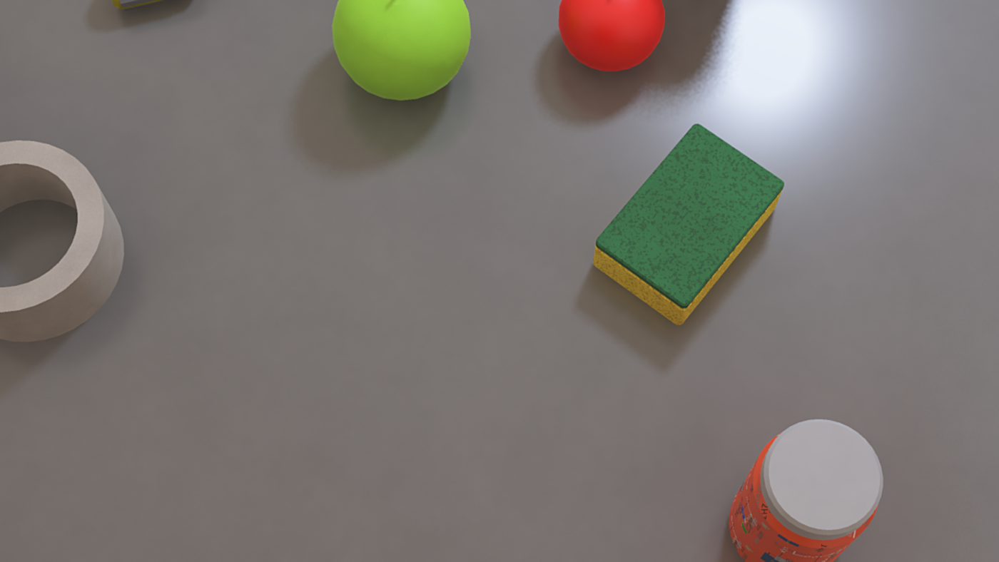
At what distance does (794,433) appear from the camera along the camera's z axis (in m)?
0.73

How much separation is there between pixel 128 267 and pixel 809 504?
0.42m

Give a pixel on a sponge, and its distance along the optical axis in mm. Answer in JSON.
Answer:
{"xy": [687, 223], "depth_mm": 854}

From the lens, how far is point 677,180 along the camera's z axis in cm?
86.5

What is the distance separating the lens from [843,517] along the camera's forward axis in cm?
71.2

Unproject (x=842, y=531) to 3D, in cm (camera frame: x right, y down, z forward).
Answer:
(16.2, 11.9, 71.1)

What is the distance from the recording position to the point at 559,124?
916 mm

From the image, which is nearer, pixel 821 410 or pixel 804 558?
pixel 804 558

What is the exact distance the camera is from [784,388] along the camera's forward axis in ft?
2.80

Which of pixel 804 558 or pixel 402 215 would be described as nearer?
pixel 804 558

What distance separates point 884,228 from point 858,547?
19.3 cm

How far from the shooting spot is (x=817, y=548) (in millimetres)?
728

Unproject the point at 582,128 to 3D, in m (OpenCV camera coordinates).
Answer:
(0.051, -0.093, 0.915)

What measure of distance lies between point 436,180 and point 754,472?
0.908ft

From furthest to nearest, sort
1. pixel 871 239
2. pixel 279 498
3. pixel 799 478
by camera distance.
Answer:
pixel 871 239
pixel 279 498
pixel 799 478

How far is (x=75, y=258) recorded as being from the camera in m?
0.83

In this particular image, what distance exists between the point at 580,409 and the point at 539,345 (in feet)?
0.15

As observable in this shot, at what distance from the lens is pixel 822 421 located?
73.0 centimetres
